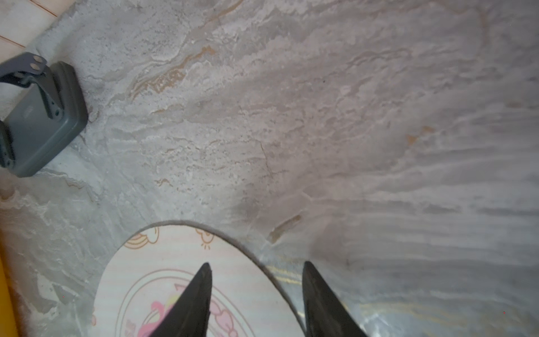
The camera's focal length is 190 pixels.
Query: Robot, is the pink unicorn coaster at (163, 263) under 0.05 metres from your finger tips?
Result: no
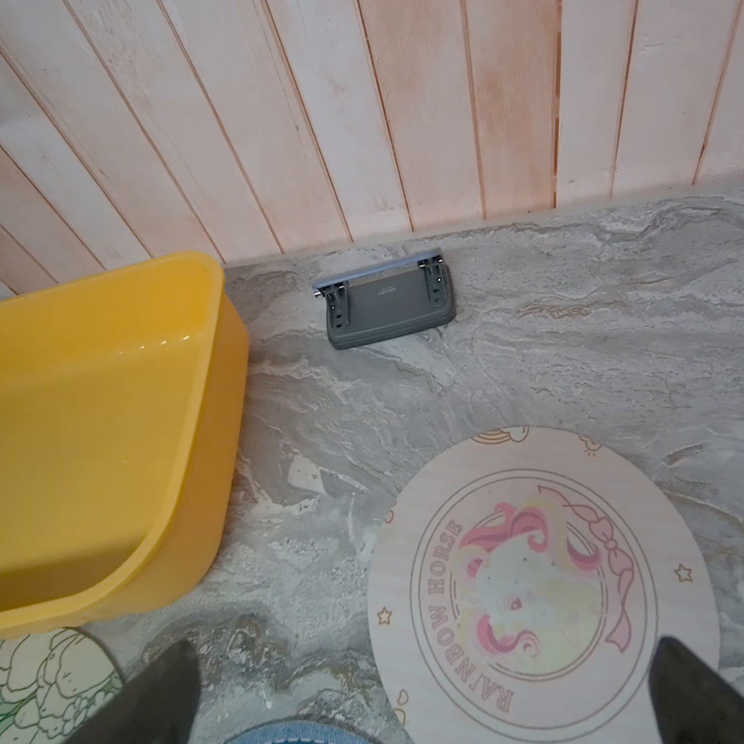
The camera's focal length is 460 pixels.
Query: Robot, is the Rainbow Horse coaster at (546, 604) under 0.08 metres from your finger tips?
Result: no
